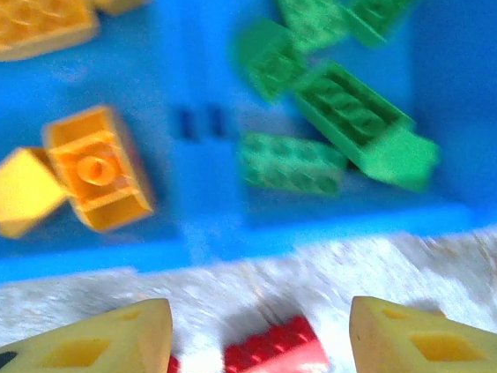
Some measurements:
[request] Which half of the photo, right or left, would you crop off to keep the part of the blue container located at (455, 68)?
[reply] left
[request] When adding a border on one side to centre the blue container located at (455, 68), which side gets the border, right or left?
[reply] right
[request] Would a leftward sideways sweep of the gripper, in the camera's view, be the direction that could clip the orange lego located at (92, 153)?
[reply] yes
